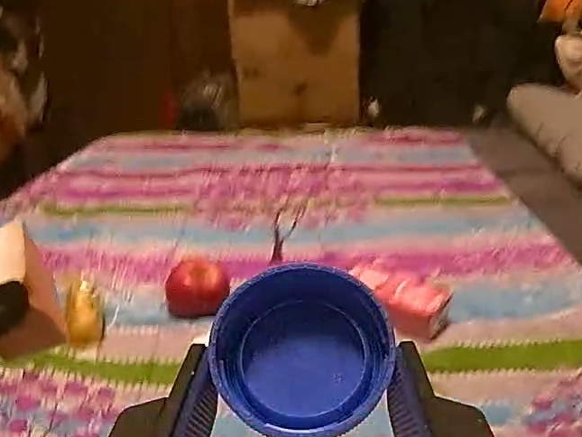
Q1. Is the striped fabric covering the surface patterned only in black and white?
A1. No, the fabric has multicoloured stripes, including pink, blue and green.

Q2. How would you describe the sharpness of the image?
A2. Soft and somewhat blurry

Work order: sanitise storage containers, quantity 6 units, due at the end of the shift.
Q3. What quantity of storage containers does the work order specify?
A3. 6 units

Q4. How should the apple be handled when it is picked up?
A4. It should be grasped gently around its sides to avoid bruising it.

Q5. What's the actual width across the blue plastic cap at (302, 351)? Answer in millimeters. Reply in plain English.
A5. A gripper closing on the blue plastic cap at (302, 351) needs an opening of about 41 mm.

